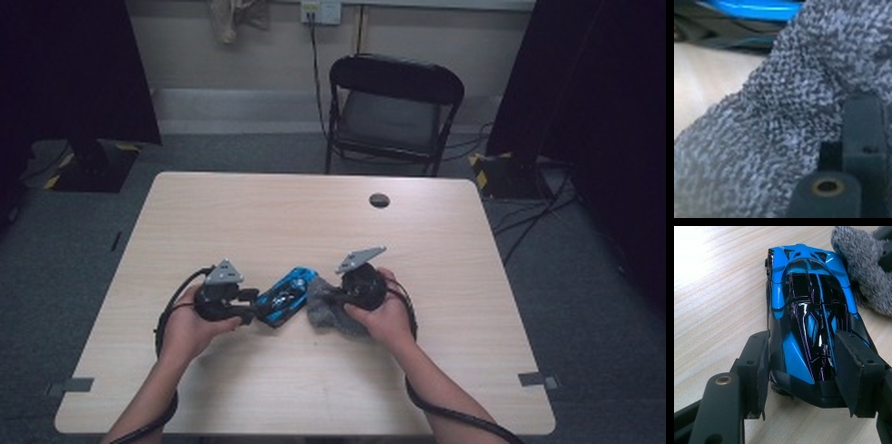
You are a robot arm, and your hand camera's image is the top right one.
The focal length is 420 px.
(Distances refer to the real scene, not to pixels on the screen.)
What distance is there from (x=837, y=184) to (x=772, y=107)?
0.103 feet

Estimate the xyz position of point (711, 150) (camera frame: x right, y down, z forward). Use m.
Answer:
(-0.015, 0.009, 0.093)

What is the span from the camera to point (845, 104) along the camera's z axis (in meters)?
0.084

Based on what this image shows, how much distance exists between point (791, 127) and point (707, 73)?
71 mm

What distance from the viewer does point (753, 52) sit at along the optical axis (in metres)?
0.151

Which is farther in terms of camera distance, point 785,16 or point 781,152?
point 785,16

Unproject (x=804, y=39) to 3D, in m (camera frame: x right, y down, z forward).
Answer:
(0.005, -0.015, 0.091)

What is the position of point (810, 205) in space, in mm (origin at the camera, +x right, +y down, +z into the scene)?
(4, 15, 64)

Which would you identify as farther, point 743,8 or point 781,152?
point 743,8

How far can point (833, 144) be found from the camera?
8.3cm

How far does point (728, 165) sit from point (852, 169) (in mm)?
30

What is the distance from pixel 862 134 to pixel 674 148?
44 millimetres

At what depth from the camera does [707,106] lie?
0.489ft

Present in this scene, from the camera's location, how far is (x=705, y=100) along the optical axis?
0.493 feet

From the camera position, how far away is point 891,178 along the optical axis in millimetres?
77

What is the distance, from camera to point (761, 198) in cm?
8.4

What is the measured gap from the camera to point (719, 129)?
9.5 cm

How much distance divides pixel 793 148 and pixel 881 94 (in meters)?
0.022

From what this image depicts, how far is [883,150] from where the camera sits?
70 millimetres
